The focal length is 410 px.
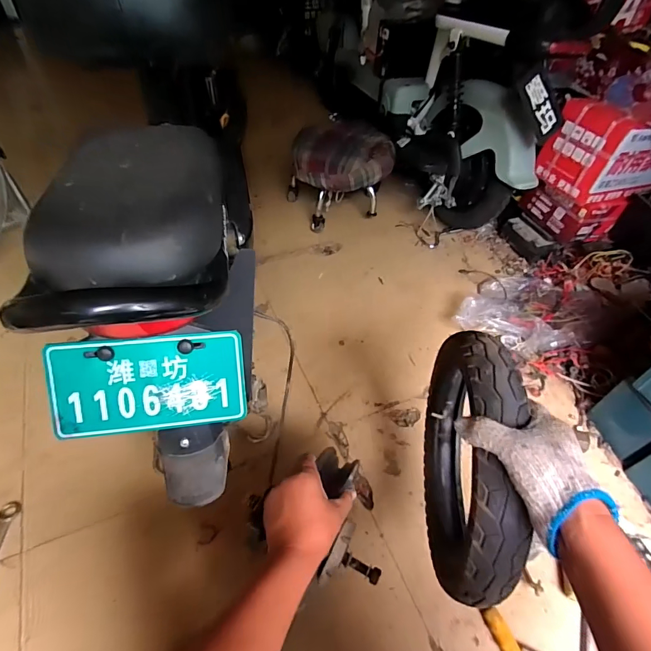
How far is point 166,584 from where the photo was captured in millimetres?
706

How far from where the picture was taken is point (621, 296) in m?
1.15

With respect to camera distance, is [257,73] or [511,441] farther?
[257,73]

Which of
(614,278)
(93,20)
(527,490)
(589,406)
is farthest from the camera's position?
(614,278)

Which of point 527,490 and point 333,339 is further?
point 333,339

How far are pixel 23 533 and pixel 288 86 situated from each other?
2105 mm

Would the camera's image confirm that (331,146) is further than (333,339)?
Yes

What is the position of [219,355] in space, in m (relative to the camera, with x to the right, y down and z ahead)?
(-0.109, 0.031, 0.417)

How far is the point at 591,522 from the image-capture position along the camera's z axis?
1.085 feet

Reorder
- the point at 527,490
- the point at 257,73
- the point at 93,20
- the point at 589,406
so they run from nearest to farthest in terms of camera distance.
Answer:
1. the point at 527,490
2. the point at 93,20
3. the point at 589,406
4. the point at 257,73

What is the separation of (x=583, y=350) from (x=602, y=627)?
867mm

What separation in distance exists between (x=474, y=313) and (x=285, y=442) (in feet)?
2.03

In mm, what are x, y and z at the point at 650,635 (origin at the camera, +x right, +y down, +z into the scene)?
(227, 216, 284)

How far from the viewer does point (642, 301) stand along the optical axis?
1122mm

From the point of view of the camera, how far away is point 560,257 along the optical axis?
1.27m

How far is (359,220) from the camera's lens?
1.41 m

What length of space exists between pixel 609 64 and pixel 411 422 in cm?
101.1

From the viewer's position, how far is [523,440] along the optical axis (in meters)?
0.39

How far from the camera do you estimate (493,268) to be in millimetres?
1289

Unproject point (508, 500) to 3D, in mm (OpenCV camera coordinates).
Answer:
(183, 176, 408)

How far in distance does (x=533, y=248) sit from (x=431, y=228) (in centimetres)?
32.7

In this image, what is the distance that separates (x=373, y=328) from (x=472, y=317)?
27.5 centimetres

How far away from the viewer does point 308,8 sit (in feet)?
6.10
